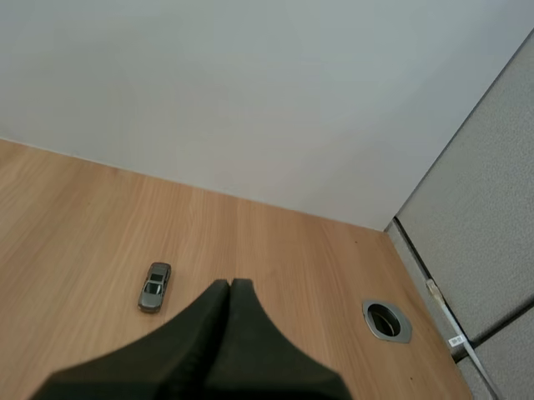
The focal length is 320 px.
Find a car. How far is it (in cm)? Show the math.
Position in the image: (153, 292)
Edges: (147, 312), (161, 263)
Span in the image = √((161 − 147)² + (312 − 263)²) = 51 px
Real span ≈ 6.4 cm
Depth = focal length × real span / span in the image = 320 × 6.4 / 51 = 40.2 cm
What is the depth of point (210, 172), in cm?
57.6
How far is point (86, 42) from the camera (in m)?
0.43
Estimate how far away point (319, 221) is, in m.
0.65
